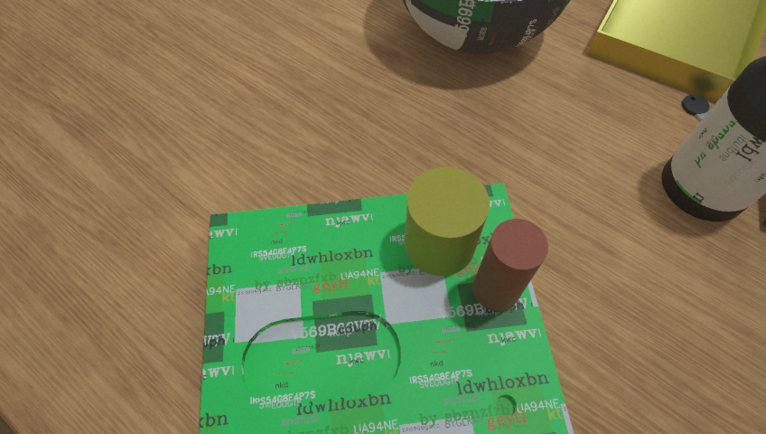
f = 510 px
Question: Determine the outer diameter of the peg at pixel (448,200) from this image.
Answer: Roughly 4.8 centimetres

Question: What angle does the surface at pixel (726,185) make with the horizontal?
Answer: Roughly 90°

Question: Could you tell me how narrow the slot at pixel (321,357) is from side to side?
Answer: Roughly 5.3 centimetres

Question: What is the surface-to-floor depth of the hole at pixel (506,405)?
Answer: Roughly 0.5 centimetres

